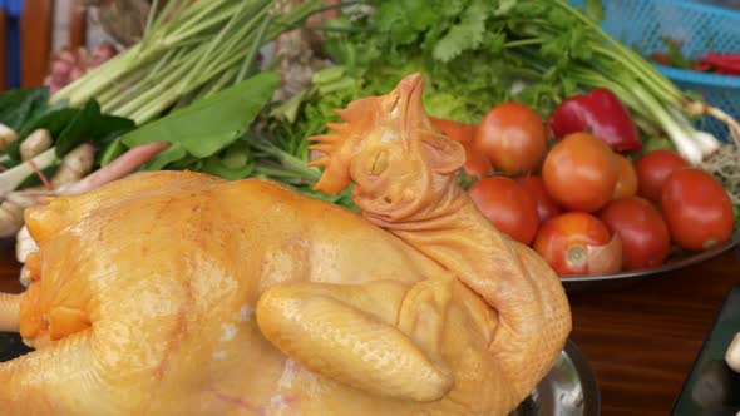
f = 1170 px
- the depth at the red tomato located at 577,244?
A. 3293mm
B. 886mm
C. 1708mm
- B. 886mm
- What is the depth value of the red chili pepper located at 597,119?
A. 2297mm
B. 1058mm
- B. 1058mm
- What is the depth value of the green leafy vegetable located at 210,119?
A. 269mm
B. 985mm
C. 515mm
- B. 985mm
- Length of the straight line joining the red chili pepper located at 597,119 and the green leafy vegetable located at 210,119?
A. 590mm
B. 349mm
C. 206mm
D. 122mm
- B. 349mm
- How far is the spot at 207,142 from me, looking through this camera?
A. 964mm
B. 2057mm
- A. 964mm
- Kindly provide the distance between the spot at 261,212 and the red tomato located at 577,244.
A. 356mm
B. 571mm
- A. 356mm
- How much further away from here is the spot at 314,104 than the spot at 261,212?
A. 942mm
B. 1593mm
C. 2692mm
D. 557mm
- D. 557mm
